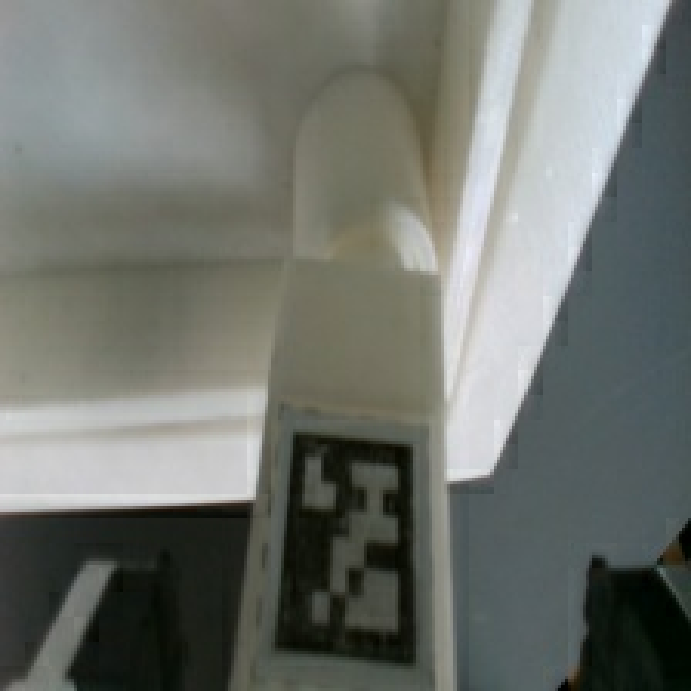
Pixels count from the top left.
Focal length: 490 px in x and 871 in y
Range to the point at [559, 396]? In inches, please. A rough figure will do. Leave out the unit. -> 8
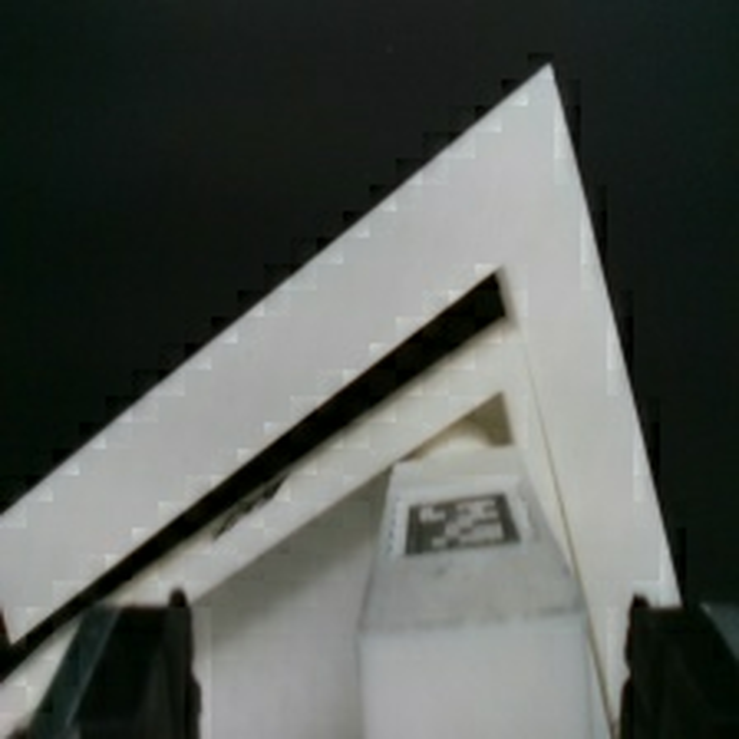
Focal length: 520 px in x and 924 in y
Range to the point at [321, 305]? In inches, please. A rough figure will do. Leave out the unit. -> 5
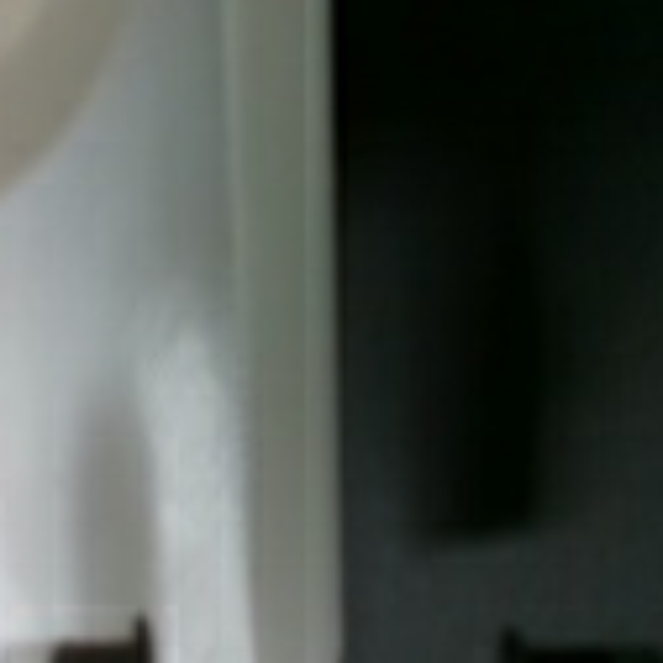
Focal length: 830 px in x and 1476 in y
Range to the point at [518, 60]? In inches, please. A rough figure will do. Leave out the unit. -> 3
